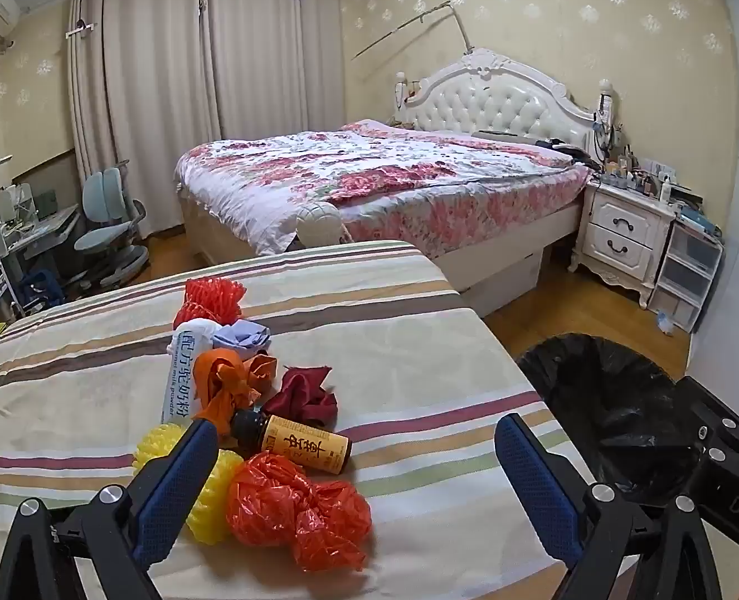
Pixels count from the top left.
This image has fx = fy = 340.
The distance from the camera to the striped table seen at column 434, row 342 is 296 millimetres.
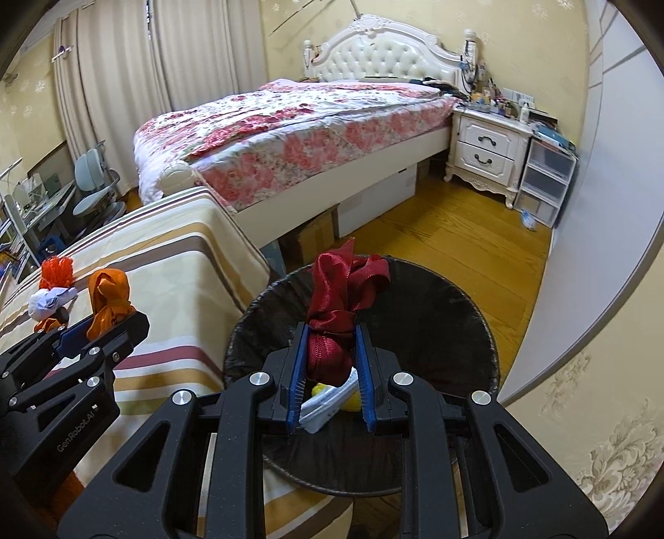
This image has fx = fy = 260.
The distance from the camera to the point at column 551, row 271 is 810 millimetres.
